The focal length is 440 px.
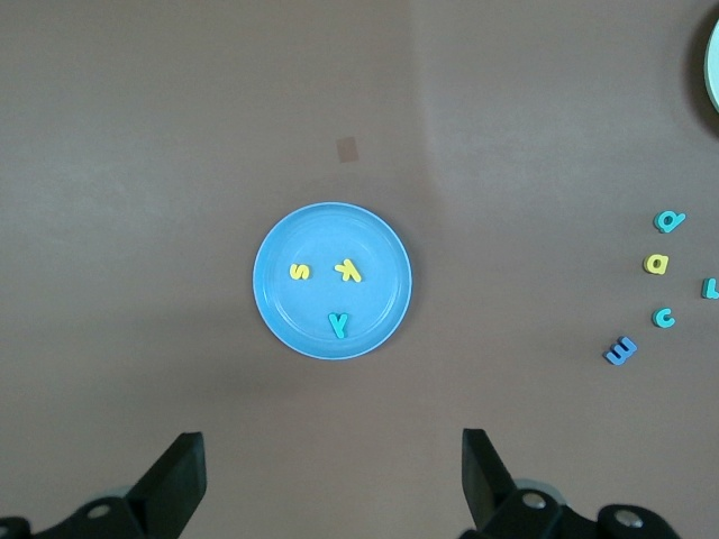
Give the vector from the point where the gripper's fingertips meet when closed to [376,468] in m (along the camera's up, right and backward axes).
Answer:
(-0.204, 0.029, -0.428)

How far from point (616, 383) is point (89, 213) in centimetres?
72.7

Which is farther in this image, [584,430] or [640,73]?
[584,430]

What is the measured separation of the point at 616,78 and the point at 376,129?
0.986 ft

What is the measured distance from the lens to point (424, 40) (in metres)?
0.529

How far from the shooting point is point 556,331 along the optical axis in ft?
1.862

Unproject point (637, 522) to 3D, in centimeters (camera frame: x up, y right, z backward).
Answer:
(-5.3, 5.9, -9.3)

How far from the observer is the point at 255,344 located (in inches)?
22.68

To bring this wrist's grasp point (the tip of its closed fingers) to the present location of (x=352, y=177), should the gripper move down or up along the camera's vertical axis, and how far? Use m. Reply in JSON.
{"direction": "up", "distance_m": 0.184}

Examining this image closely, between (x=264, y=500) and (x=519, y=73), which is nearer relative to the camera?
(x=519, y=73)

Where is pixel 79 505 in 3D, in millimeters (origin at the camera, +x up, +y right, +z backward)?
(-325, -399, -606)

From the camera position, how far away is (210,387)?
584 millimetres

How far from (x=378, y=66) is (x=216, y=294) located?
354mm

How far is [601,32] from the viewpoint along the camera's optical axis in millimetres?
525

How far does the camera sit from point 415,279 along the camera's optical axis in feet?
1.847

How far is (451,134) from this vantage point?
541 millimetres

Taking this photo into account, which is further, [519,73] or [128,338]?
[128,338]

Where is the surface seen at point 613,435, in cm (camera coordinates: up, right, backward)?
(-21.7, 33.8, -58.2)

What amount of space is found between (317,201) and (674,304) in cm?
48.1

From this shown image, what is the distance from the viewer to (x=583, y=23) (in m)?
0.524

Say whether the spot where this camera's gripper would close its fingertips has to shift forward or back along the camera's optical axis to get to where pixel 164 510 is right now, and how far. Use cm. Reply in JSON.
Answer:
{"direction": "back", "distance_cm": 4.5}

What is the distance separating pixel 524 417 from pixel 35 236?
0.689 meters

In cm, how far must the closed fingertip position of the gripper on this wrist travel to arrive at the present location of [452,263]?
42.2

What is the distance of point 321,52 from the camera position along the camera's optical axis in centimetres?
53.2

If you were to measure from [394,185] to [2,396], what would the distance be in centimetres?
60.3
